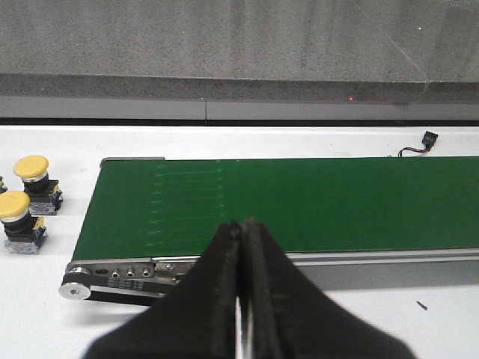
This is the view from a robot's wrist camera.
> how far is the yellow button at (32, 166) off the gripper centerline, left or right? I need it in inches.
left 9.5 inches
> Moving forward 9 inches along where it's aimed, does the hand stay short of the yellow button at (32, 166)? True or false?
true
